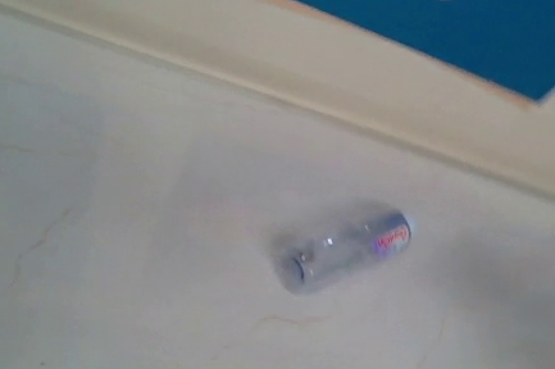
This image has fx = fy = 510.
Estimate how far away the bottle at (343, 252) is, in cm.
56.9
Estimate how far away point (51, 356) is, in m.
0.396
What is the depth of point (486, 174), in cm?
77.9
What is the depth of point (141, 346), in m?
0.429
